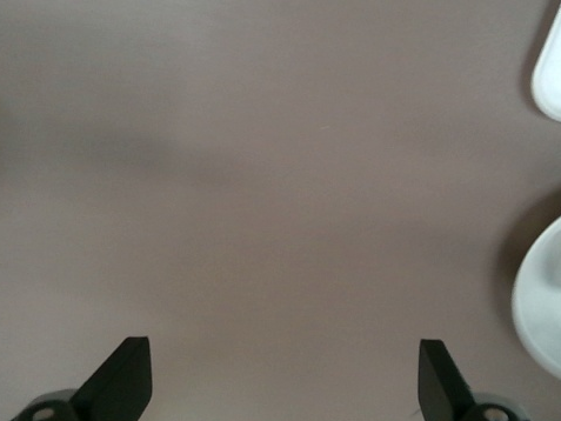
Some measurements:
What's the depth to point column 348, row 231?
around 42.8 cm
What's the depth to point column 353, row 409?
around 49.5 cm
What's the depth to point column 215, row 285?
around 47.0 cm
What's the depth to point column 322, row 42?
around 37.7 cm
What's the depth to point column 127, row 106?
around 42.3 cm
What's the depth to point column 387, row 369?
around 47.1 cm
